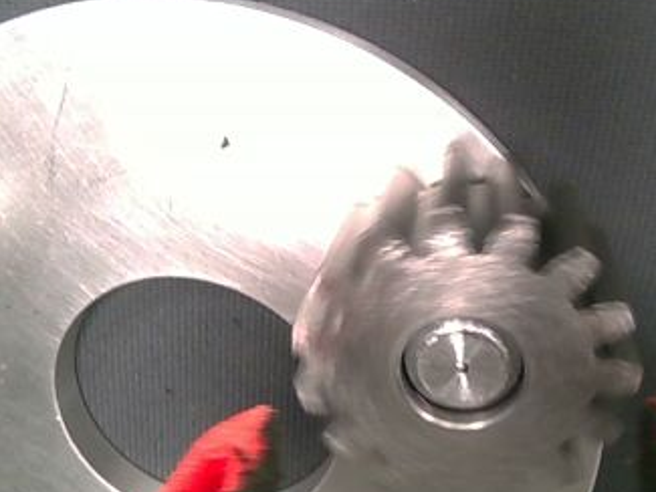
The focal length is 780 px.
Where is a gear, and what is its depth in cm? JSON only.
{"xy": [459, 370], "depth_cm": 9.7}
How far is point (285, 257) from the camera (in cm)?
11.7
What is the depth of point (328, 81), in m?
0.106
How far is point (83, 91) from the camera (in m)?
0.110
